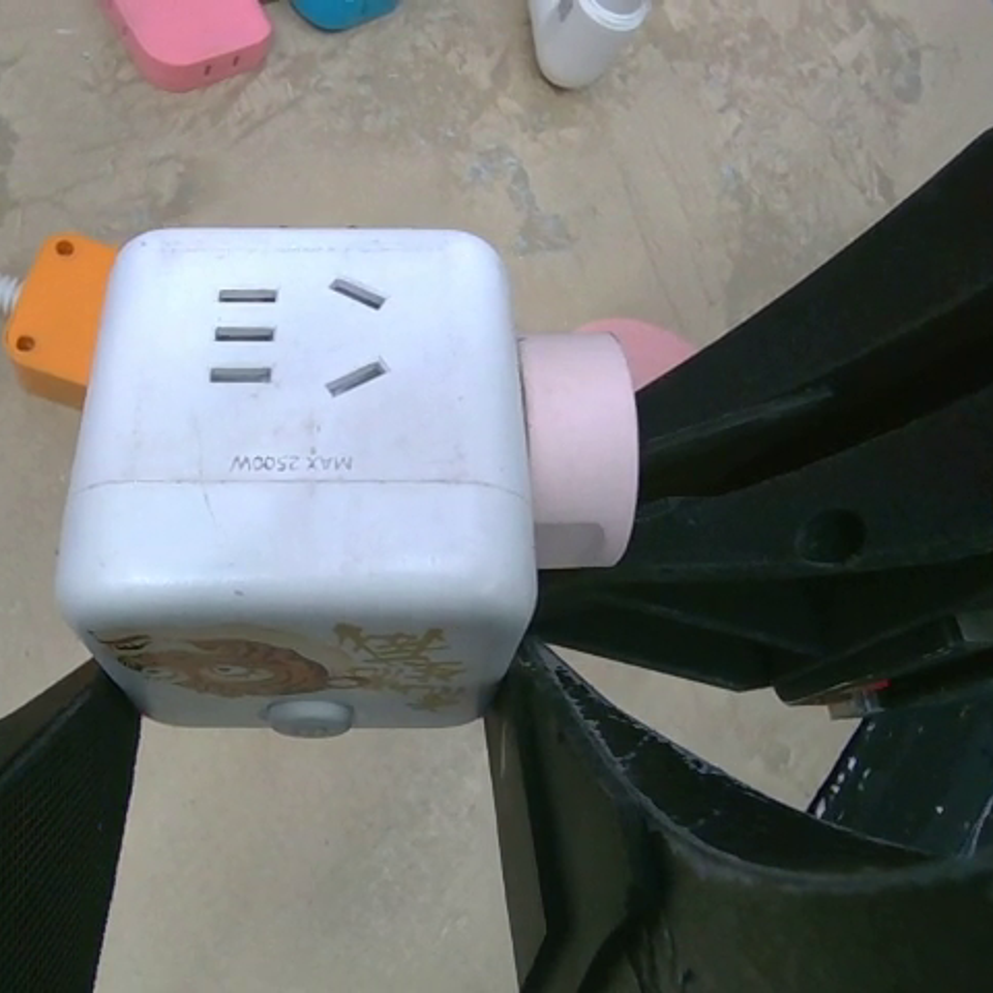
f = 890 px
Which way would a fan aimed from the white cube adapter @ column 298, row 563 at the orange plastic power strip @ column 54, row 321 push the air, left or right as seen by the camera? left
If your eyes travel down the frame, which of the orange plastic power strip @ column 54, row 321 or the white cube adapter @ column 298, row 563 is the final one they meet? the white cube adapter
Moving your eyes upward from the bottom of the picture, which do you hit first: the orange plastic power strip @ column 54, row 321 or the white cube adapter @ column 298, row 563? the white cube adapter
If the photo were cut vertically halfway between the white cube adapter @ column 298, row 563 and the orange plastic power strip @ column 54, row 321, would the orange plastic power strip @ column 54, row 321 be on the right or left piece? left
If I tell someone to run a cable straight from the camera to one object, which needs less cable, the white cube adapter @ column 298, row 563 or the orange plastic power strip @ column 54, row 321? the white cube adapter
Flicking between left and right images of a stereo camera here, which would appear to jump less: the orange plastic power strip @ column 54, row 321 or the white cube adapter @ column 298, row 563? the orange plastic power strip
